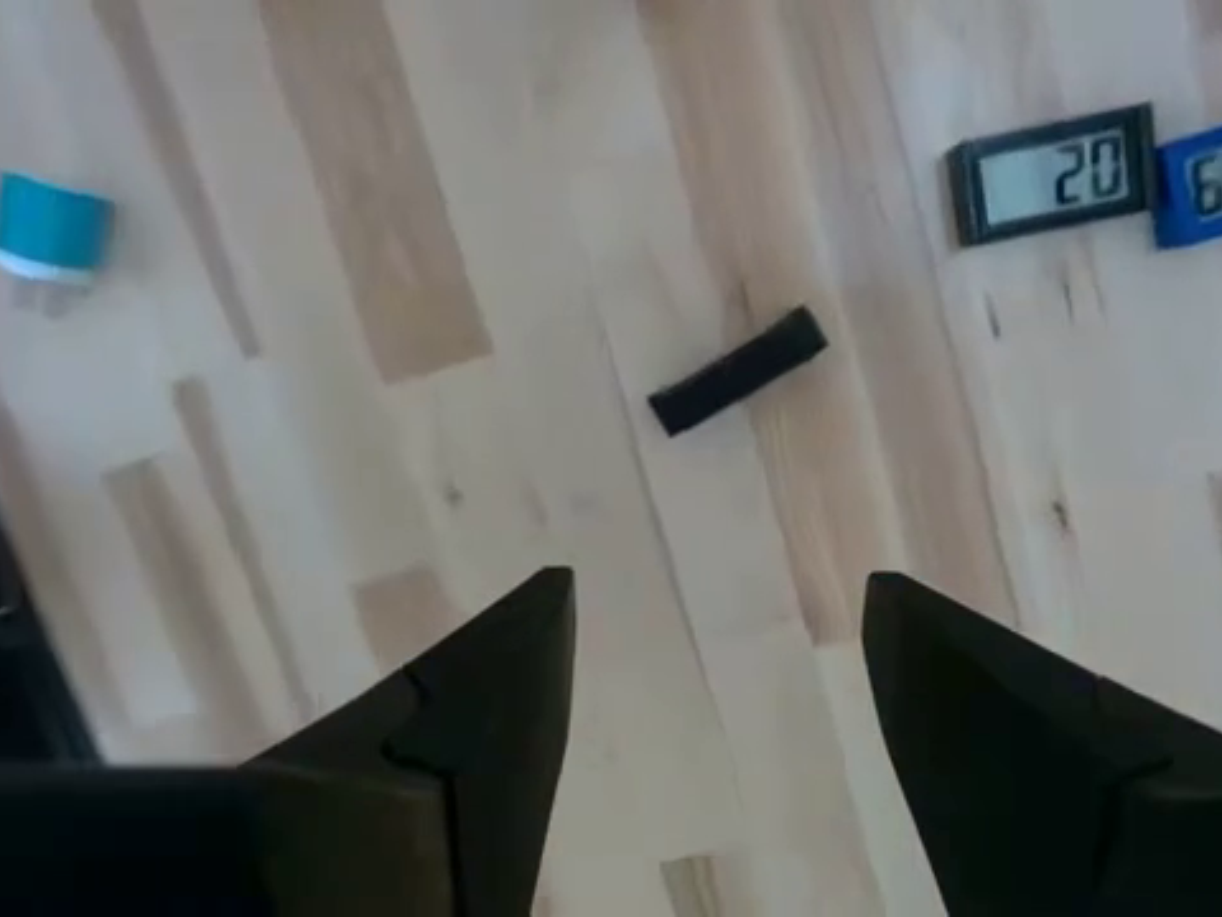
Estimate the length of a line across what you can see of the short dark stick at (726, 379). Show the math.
Physical size ≈ 6.2 cm
Edge pixels: (660, 420), (819, 323)
Size in the image = √((819 - 660)² + (420 - 323)²) = 186 px
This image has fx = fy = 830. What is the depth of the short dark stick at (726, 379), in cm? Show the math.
Depth = focal length · physical size / size in the image = 830 · 6.2 / 186 = 27.7 cm
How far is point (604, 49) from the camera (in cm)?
29.4
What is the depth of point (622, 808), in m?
0.35
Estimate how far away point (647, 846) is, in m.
0.35
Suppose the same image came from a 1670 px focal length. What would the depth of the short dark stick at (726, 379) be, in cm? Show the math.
Depth = focal length · physical size / size in the image = 1670 · 6.2 / 186 = 55.7 cm
